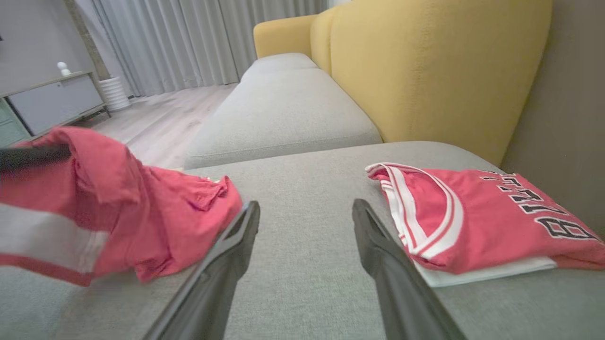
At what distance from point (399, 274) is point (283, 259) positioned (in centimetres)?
18.5

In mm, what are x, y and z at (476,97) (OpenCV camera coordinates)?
(387, -203, 506)

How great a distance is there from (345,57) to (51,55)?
3.019 meters

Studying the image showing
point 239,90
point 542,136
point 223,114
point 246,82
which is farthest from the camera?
point 246,82

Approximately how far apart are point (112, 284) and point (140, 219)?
0.079m

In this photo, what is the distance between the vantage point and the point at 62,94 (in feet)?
6.465

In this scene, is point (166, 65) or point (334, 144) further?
point (166, 65)

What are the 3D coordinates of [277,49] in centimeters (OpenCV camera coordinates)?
(-26.8, -149.4, 247.2)

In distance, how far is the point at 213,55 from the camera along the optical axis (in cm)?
319.5

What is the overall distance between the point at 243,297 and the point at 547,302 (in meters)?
0.263

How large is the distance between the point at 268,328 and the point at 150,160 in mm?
1581

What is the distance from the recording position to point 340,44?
1118mm

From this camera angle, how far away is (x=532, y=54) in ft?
1.501

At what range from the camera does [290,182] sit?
14.11 inches

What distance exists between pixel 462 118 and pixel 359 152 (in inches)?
11.52

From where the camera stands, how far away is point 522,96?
50.9 cm

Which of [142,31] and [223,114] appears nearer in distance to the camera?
[223,114]

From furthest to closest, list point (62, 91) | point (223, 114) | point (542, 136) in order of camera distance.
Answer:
1. point (62, 91)
2. point (223, 114)
3. point (542, 136)

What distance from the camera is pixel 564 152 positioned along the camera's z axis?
46.1 centimetres

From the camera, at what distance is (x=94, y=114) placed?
2.608 metres

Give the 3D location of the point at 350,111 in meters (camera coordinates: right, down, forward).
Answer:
(0.143, -0.234, 0.696)

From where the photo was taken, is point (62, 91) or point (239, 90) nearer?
point (239, 90)

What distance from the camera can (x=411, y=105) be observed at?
540mm
